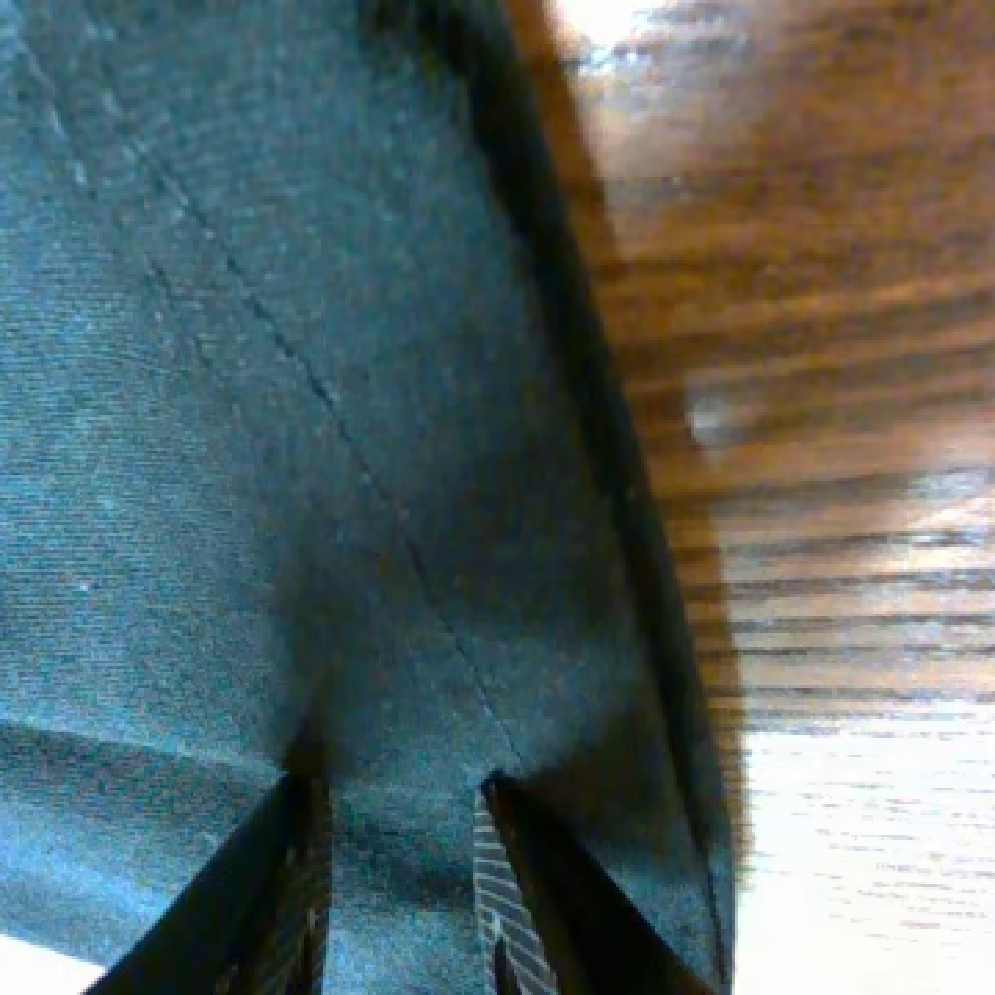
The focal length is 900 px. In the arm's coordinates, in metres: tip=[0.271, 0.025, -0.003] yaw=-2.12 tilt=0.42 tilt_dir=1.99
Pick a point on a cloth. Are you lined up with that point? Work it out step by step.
Cloth: at (81, 454)
Spot straight below the gripper: (402, 809)
Error right in the picture ≈ -0.030 m
Error up in the picture ≈ 0.041 m
Picture right, in the arm's axes = (cos(yaw), sin(yaw)) = (cos(-2.12), sin(-2.12)) = (-0.522, -0.853)
Picture up, in the arm's axes = (-sin(yaw), cos(yaw)) = (0.853, -0.522)
Move = error right × picture right + error up × picture up = -0.030 × (-0.522, -0.853) + 0.041 × (0.853, -0.522) = (0.051, 0.004) m
New position = tip + move = (0.271, 0.025) + (0.051, 0.004) = (0.322, 0.029) m
Length of the move = √(0.051² + 0.004²) = 0.051 m
Lined up (within 0.02 m)? 0.051 ≥ 0.02, so no
